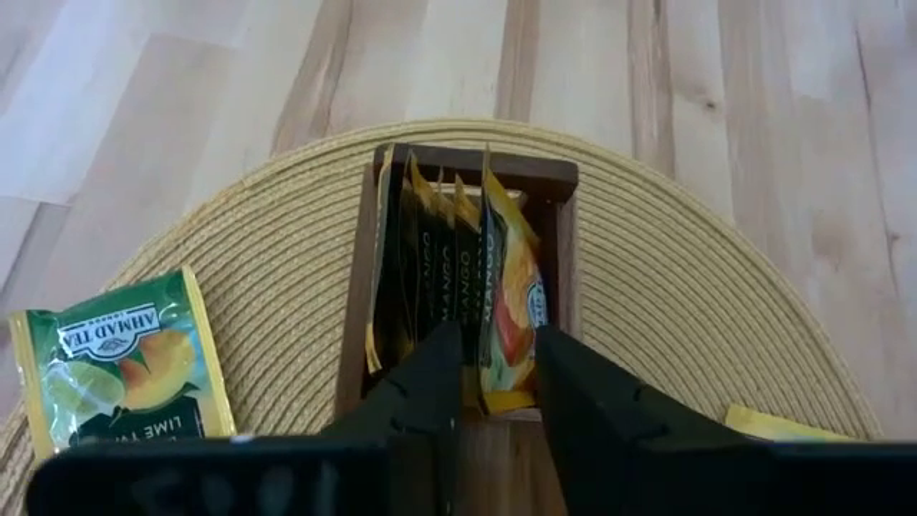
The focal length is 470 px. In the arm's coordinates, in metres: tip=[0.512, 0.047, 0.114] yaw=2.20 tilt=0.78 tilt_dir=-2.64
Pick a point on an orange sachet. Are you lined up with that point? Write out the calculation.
Orange sachet: at (512, 304)
Going straight down, the gripper lands at: (490, 362)
Offset right in the picture ~ 0.007 m
Offset up in the picture ~ 0.017 m
Picture right, in the arm's axes = (cos(yaw), sin(yaw)) = (cos(2.20), sin(2.20)) = (-0.589, 0.808)
Picture up, in the arm's axes = (-sin(yaw), cos(yaw)) = (-0.808, -0.589)
Move = offset right * picture right + offset up * picture up = 0.007 * (-0.589, 0.808) + 0.017 * (-0.808, -0.589) = (-0.018, -0.004) m
Target = tip + move = (0.512, 0.047) + (-0.018, -0.004) = (0.494, 0.043) m
Length of the move = sqrt((-0.018)**2 + (-0.004)**2) = 0.018 m
Lined up (within 0.02 m)? 0.018 < 0.02, so yes
